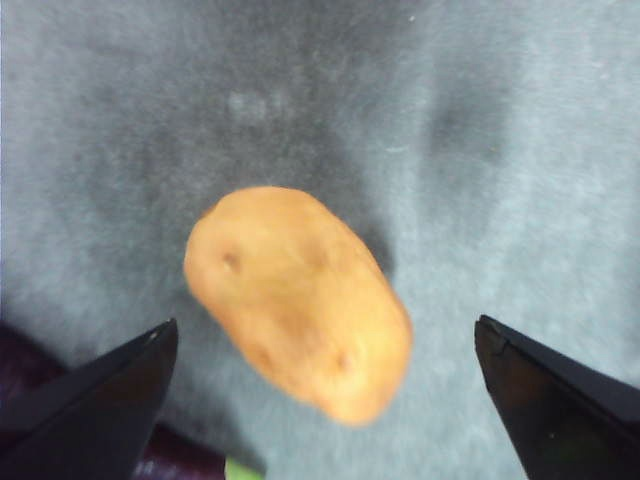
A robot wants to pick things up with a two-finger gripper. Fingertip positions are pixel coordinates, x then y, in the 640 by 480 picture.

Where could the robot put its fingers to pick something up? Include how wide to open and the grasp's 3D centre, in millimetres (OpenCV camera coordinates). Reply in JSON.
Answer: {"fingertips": [[226, 370], [375, 224]], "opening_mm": 81, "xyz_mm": [-10, 21, 177]}

